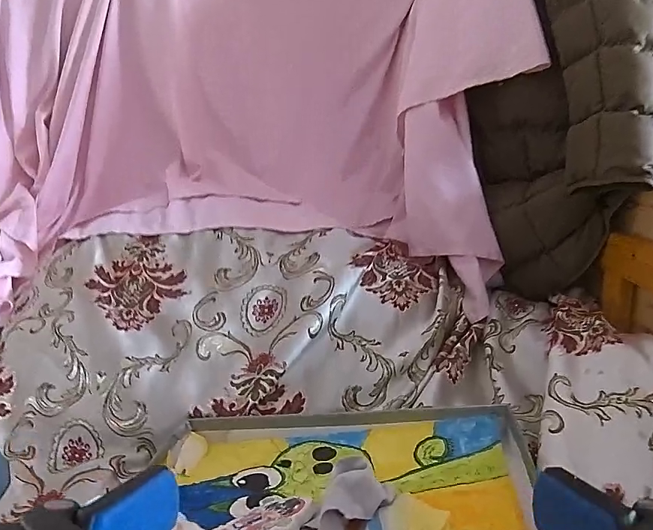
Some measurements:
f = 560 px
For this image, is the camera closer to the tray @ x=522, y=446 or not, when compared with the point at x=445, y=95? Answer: yes
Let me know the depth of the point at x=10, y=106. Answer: about 103.4 centimetres
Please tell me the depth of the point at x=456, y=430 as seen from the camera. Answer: about 52.3 centimetres
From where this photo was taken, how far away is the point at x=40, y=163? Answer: about 101.5 centimetres
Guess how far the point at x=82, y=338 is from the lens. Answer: about 65.6 centimetres
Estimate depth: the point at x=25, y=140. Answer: about 104.5 centimetres
